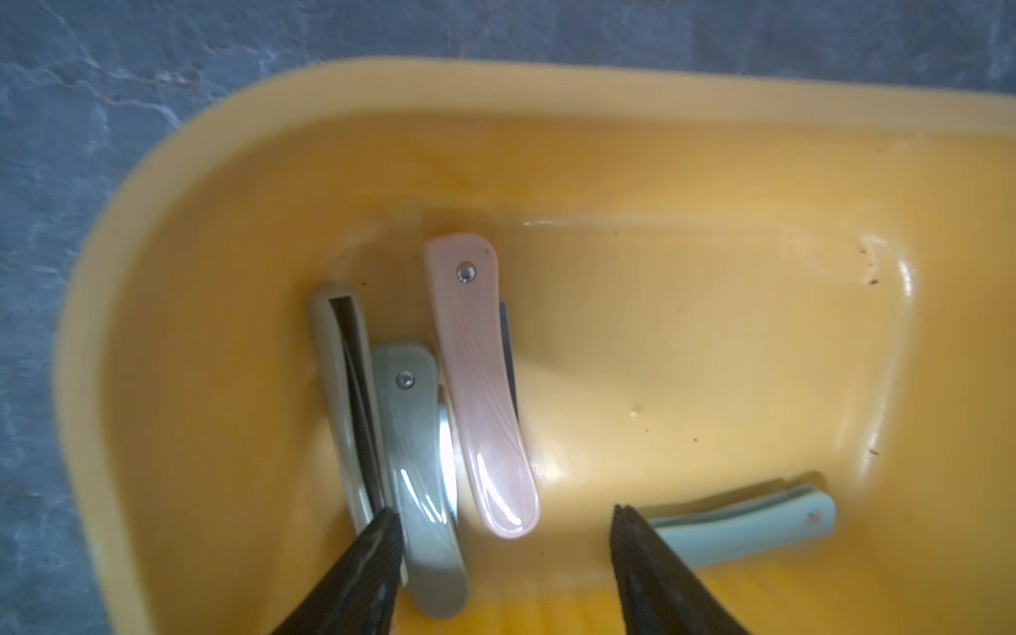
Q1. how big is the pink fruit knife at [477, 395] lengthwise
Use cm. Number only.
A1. 9.7

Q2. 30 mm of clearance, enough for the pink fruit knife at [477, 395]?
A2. yes

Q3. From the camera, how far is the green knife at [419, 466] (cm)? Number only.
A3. 11.7

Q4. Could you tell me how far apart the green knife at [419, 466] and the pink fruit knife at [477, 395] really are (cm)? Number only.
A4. 3.0

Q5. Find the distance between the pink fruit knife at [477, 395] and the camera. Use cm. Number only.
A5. 11.3

